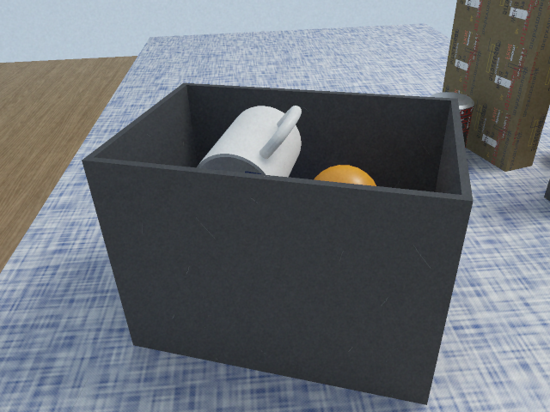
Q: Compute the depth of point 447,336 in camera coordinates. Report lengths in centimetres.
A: about 50.2 cm
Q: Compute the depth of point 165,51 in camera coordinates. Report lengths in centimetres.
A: about 153.8 cm
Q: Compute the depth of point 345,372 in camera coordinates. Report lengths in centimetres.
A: about 44.0 cm
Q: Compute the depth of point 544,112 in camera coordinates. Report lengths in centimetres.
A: about 75.6 cm
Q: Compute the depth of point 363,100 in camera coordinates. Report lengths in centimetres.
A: about 49.9 cm
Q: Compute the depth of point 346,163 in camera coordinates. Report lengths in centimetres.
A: about 54.3 cm
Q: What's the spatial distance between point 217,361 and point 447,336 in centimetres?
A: about 24.1 cm
